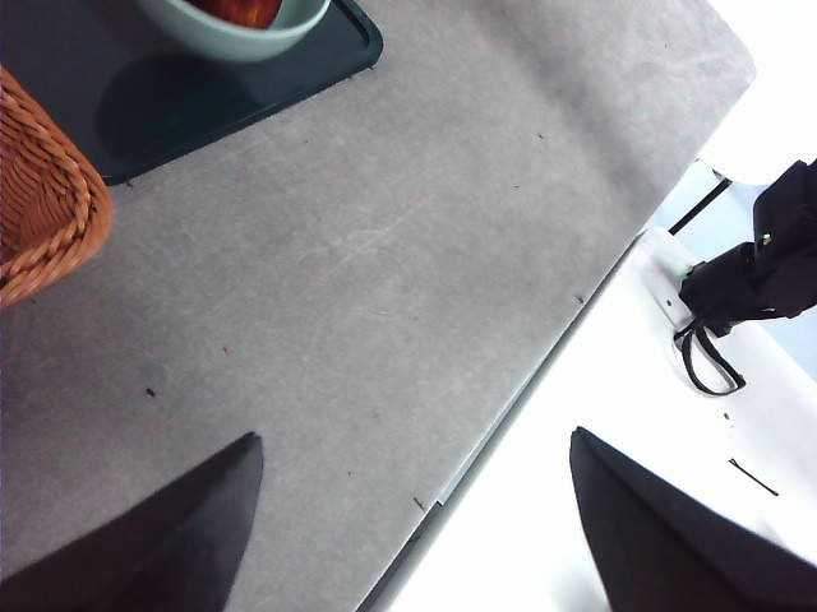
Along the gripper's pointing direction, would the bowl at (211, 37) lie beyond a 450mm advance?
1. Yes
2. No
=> 2
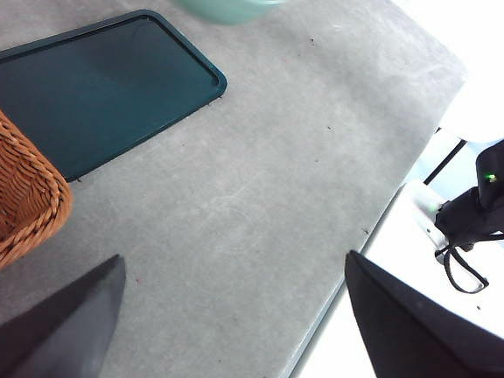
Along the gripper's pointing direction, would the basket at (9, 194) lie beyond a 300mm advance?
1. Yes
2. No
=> 2
